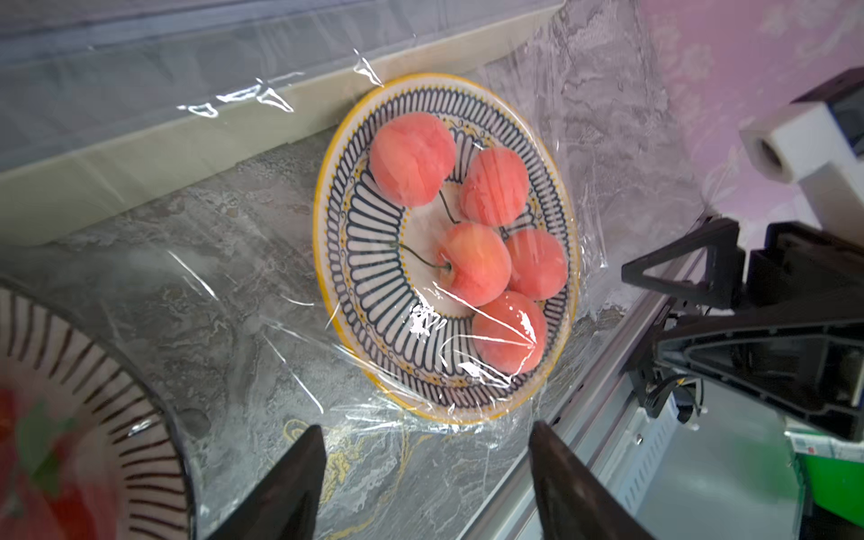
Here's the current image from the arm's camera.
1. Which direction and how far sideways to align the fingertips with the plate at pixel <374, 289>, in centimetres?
left by 3.3 cm
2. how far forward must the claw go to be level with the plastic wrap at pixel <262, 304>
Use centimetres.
approx. 7.2 cm
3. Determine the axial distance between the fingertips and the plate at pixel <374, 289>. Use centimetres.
approx. 9.6 cm
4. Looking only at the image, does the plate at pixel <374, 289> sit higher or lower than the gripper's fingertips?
higher
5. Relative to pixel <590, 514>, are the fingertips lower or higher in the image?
higher
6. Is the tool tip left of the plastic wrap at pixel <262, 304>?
no
